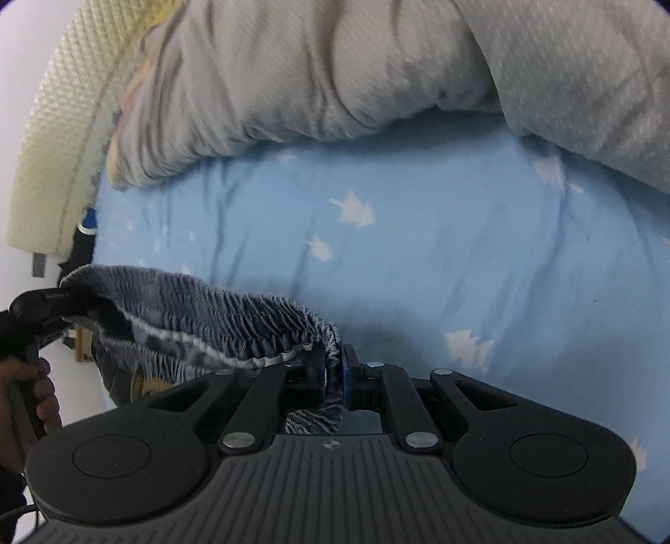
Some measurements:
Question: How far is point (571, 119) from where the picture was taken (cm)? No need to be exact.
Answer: I'd estimate 12cm.

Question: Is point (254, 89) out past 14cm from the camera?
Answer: yes

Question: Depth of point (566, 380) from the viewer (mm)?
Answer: It's 165mm away.

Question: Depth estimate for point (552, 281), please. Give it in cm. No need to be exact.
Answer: Roughly 18cm from the viewpoint.

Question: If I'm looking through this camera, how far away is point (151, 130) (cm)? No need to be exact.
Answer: 40cm or so.

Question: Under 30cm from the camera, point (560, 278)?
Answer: yes

